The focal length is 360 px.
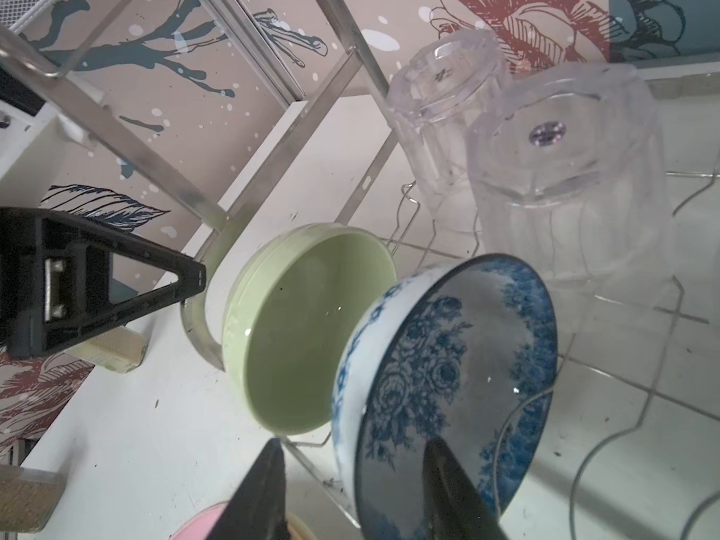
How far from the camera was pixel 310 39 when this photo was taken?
570 mm

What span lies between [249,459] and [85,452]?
0.969ft

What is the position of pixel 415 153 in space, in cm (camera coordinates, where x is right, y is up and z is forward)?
(3.4, 6.9, 22.0)

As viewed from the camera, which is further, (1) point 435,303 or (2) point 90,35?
(2) point 90,35

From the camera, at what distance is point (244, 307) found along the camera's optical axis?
0.549 feet

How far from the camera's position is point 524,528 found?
19.8cm

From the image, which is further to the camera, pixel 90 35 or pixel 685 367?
pixel 90 35

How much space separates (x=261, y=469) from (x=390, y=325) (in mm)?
53

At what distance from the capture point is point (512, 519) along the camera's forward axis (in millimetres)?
203

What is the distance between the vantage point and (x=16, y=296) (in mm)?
167

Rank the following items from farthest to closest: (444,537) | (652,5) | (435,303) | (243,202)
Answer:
(652,5) > (243,202) > (435,303) > (444,537)

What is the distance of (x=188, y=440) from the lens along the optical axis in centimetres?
36.9

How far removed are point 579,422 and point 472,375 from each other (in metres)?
0.070

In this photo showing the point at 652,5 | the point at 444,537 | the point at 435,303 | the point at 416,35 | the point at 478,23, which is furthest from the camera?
the point at 416,35

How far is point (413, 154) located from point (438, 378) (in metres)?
0.126

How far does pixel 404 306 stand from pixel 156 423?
1.348 feet

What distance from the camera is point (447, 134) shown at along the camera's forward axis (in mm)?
193

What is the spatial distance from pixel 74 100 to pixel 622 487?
0.313 metres

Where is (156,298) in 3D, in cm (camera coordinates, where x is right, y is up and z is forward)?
(-11.3, -1.4, 19.8)

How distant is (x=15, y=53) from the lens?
5.26 inches

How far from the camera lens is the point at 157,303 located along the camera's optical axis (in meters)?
0.198

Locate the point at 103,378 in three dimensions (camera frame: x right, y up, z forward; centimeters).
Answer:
(-37.9, -14.8, 53.0)

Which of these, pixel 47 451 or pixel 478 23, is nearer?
pixel 478 23
